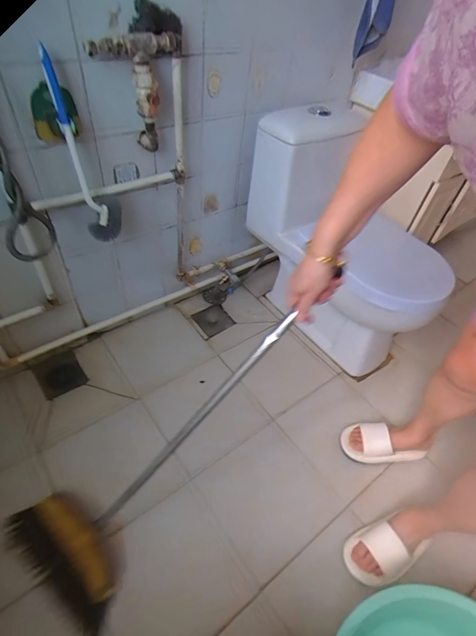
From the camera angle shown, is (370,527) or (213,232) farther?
(213,232)

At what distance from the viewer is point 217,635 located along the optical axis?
2.478ft

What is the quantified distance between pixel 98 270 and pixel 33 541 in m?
0.71

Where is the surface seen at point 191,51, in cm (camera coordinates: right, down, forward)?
(-10.6, -60.4, 81.4)

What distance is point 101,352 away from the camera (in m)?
1.22

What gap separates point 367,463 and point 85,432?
837 mm

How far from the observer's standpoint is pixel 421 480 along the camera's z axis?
40.30 inches

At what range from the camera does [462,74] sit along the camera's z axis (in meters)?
0.23

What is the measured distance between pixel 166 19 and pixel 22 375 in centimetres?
100.5

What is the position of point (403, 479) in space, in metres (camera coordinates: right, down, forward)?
(0.475, 0.462, 1.029)

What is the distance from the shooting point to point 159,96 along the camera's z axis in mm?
809

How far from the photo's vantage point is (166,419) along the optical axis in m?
1.13

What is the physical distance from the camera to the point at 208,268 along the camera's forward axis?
4.511ft

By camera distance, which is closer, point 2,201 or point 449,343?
point 2,201

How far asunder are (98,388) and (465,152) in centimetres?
111.9

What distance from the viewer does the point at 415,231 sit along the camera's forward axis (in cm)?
135.9

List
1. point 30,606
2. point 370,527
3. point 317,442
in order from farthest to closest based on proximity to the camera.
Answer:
1. point 317,442
2. point 370,527
3. point 30,606

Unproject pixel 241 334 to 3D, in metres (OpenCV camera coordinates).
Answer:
(0.012, 0.062, 1.356)

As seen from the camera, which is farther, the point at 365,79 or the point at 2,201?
the point at 365,79

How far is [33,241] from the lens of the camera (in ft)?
2.90

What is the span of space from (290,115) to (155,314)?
0.81m

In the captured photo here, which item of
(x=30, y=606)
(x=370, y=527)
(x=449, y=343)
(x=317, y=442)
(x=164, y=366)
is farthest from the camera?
(x=449, y=343)

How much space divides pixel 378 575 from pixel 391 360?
71.2 centimetres
